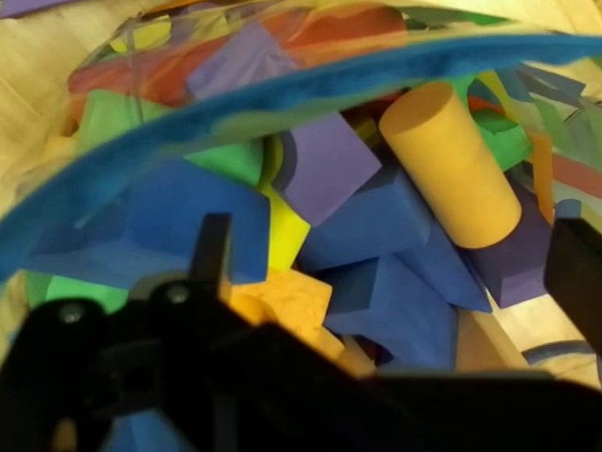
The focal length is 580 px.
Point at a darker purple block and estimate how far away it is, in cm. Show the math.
Location: (514, 277)
Edges: (490, 291), (541, 215)
Size in the image = √((541 - 490)² + (291 - 215)²) = 92 px
True size ≈ 4.8 cm
Depth = focal length × true size / size in the image = 580 × 4.8 / 92 = 30.3 cm
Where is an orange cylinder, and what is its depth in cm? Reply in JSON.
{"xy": [451, 166], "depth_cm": 25.6}
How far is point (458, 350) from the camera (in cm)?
31.3
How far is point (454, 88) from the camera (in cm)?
26.5
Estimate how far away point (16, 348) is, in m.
0.096
